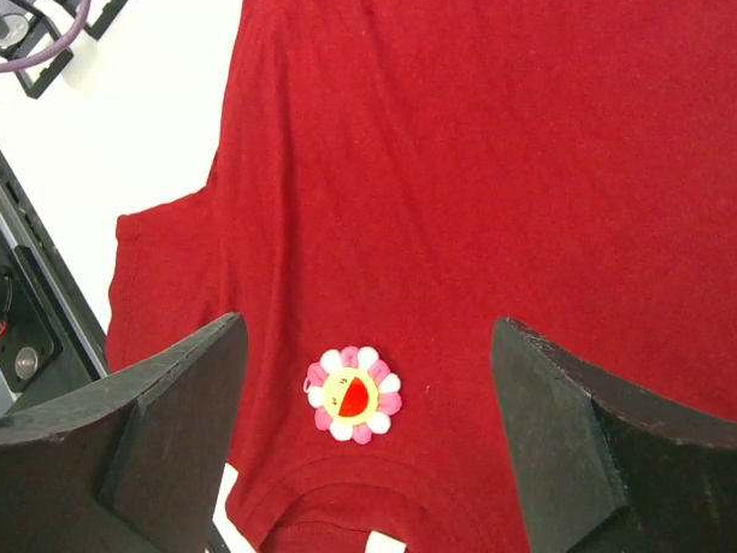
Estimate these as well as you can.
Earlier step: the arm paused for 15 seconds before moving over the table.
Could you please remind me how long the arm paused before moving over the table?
15 seconds.
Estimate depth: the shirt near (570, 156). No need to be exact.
Roughly 357 mm from the viewpoint.
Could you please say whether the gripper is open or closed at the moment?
The gripper is open, with its two fingers apart.
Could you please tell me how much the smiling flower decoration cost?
I'm afraid the photo can't tell me what it cost.
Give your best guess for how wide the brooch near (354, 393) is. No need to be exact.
Something like 66 mm.
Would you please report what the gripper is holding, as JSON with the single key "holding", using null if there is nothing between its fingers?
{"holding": null}
